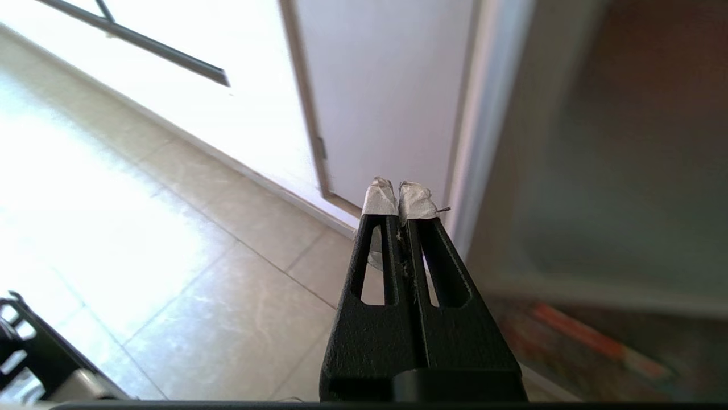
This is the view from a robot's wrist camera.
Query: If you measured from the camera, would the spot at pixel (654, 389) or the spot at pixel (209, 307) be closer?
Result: the spot at pixel (654, 389)
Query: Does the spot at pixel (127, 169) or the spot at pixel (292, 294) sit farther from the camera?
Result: the spot at pixel (127, 169)
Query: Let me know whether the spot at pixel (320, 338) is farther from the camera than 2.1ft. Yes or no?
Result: yes
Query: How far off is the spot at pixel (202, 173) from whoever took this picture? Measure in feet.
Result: 6.6ft
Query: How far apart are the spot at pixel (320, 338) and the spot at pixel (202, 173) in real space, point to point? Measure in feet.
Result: 3.8ft
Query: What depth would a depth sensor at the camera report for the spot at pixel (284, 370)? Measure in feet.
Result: 4.5ft
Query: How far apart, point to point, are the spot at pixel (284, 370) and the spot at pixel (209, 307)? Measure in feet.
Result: 1.5ft
